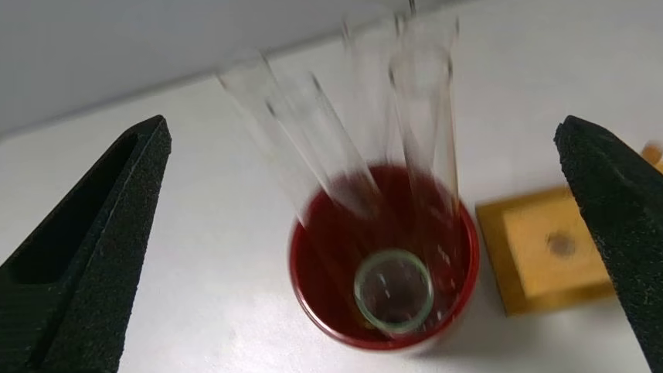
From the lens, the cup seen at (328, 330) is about 21.4 cm away.
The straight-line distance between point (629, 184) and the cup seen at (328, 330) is 14.6 cm.
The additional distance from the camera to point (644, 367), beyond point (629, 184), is 16.5 cm.
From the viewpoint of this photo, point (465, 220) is 21.1 cm away.
